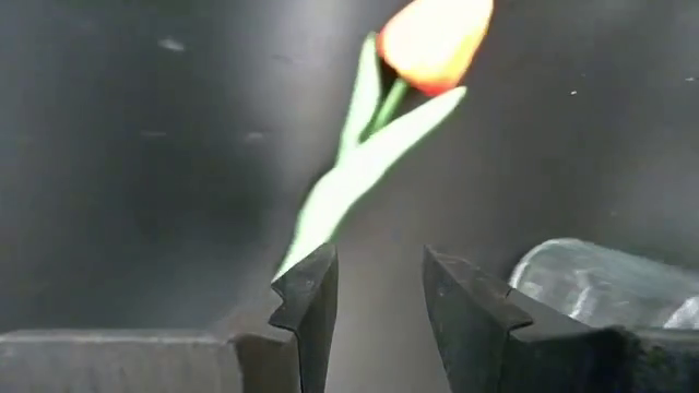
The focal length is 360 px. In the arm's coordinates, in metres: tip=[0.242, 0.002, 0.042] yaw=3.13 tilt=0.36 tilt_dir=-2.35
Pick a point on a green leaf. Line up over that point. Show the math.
Green leaf: at (357, 173)
Where the gripper would land: (346, 231)
Gap right in the image ≈ 0.003 m
Gap up in the image ≈ 0.026 m
Image right, in the arm's axes = (cos(yaw), sin(yaw)) = (cos(3.13), sin(3.13)) = (-1.000, 0.012)
Image up, in the arm's axes = (-sin(yaw), cos(yaw)) = (-0.012, -1.000)
Move = gap right × image right + gap up × image up = 0.003 × (-1.000, 0.012) + 0.026 × (-0.012, -1.000) = (-0.003, -0.026) m
Goal = tip + move = (0.242, 0.002) + (-0.003, -0.026) = (0.239, -0.024) m
Length of the move = √((-0.003)² + (-0.026)²) = 0.026 m
Lined up before the move (within 0.02 m)? 0.026 ≥ 0.02, so no
